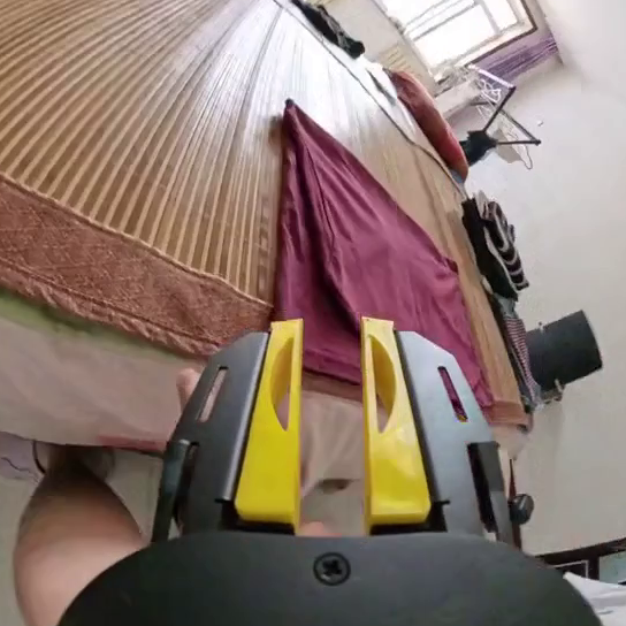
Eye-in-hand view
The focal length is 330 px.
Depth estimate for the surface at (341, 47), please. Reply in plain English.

161.7 cm.

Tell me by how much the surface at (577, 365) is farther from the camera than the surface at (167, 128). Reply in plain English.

That's about 233.6 cm.

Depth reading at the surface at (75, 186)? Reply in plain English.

I'd estimate 27.2 cm.

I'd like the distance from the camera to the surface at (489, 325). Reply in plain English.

The depth is 129.0 cm.

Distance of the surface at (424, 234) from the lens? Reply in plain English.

103.3 cm from the camera.

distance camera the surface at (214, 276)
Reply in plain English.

37.6 cm, roughly.

